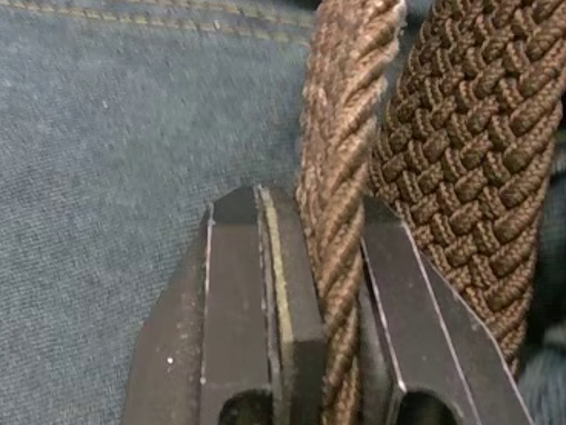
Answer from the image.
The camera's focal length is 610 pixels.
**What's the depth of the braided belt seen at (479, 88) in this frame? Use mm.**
94 mm, roughly.

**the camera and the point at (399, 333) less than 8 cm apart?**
yes

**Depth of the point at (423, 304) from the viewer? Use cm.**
Maybe 7 cm.

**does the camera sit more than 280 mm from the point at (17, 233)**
no

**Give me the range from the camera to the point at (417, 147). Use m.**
Its depth is about 0.10 m.

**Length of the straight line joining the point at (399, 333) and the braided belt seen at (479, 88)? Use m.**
0.05 m

